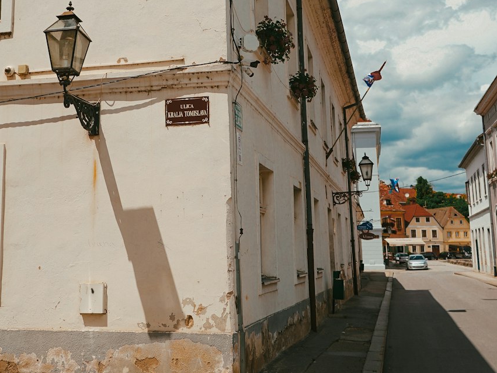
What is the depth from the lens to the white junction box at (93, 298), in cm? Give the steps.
Opposite edges: (93, 283), (93, 314)
Actual size parallel to the image plane ≈ 31.7 cm
Apparent size = 314 - 283 = 31 px
Focal length ≈ 730 px
Distance from the camera = focal length × actual size / apparent size = 730 × 31.7 / 31 = 746.5 cm
